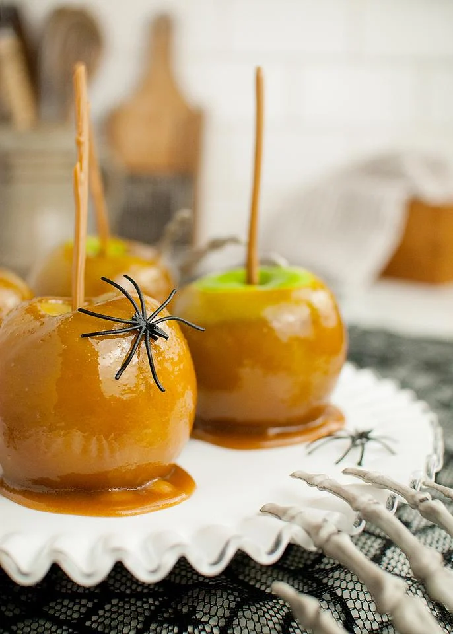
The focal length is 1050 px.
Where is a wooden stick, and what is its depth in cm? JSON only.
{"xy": [80, 184], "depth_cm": 40.2}
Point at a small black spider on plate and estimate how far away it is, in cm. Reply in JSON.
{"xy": [353, 442], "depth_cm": 44.5}
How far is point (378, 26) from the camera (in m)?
1.286
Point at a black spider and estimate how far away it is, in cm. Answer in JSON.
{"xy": [139, 325], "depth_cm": 40.2}
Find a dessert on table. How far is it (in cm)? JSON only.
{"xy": [264, 346], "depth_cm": 45.8}
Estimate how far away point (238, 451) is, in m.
0.446
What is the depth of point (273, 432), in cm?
46.5
